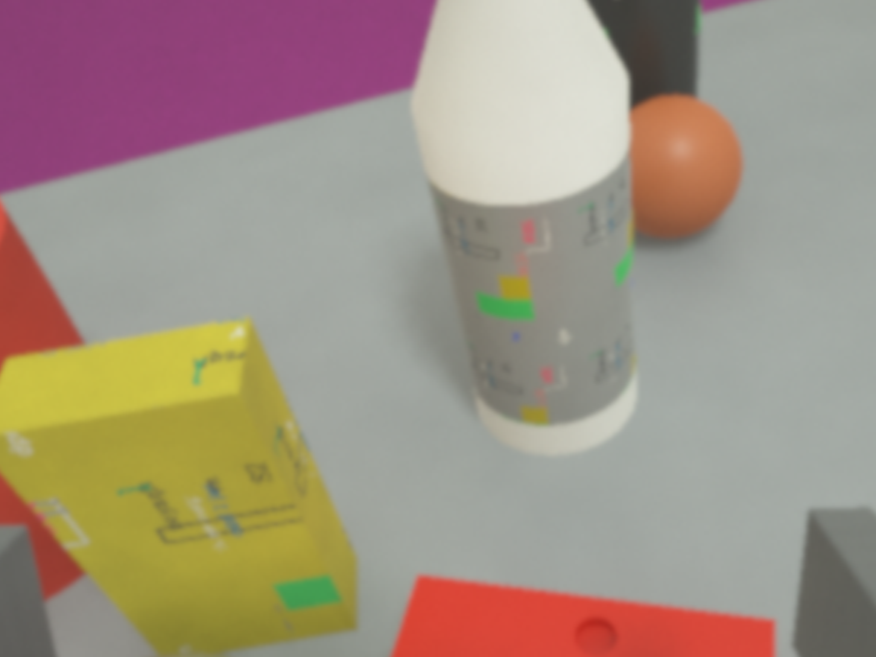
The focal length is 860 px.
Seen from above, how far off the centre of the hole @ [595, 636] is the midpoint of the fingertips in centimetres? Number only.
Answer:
4.9
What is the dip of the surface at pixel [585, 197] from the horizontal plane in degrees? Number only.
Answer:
90
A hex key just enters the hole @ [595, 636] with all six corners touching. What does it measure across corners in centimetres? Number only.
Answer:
1.1
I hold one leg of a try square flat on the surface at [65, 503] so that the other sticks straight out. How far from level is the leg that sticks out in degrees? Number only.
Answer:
0
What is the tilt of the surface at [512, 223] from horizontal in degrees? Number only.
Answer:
90
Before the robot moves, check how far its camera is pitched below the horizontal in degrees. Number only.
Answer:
41
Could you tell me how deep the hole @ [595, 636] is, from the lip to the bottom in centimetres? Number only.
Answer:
0.4
